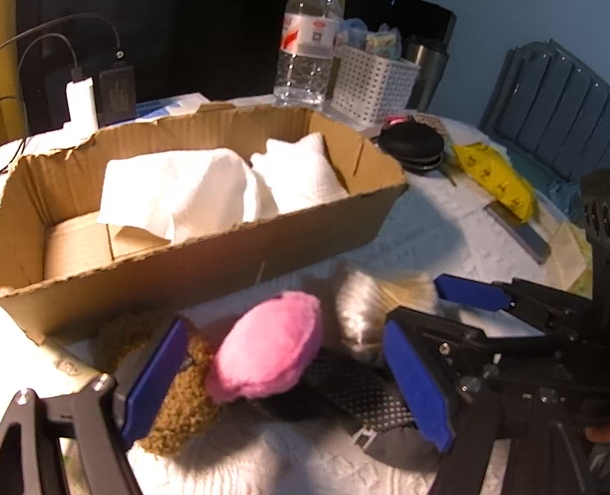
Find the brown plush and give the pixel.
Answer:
[182, 413]

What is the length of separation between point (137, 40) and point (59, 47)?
0.675 ft

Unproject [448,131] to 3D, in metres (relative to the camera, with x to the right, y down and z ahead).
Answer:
(0.234, -0.185, 0.419)

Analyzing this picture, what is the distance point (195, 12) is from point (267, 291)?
0.81m

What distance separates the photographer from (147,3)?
1.542ft

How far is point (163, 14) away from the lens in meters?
0.52

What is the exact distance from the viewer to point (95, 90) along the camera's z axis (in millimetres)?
223

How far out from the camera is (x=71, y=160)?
0.16m

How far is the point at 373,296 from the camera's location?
164 mm

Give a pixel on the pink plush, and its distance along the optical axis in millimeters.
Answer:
(268, 352), 103 millimeters

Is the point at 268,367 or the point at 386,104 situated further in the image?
the point at 386,104

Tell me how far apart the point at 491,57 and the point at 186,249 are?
2.24 m

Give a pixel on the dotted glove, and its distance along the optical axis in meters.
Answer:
[354, 391], 0.137 meters

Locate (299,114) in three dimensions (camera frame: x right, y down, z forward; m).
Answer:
(-0.004, -0.123, 0.260)

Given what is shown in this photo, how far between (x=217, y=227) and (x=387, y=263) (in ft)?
0.44

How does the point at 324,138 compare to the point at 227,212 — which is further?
the point at 324,138

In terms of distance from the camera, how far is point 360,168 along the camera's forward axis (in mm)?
240

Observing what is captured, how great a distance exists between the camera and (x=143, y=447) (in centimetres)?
9.5

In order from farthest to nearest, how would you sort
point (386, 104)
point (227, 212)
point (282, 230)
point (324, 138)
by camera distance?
point (386, 104)
point (324, 138)
point (227, 212)
point (282, 230)

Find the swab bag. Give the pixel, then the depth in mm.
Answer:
(364, 305), 160 mm

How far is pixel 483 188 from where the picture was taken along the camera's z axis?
1.226 ft
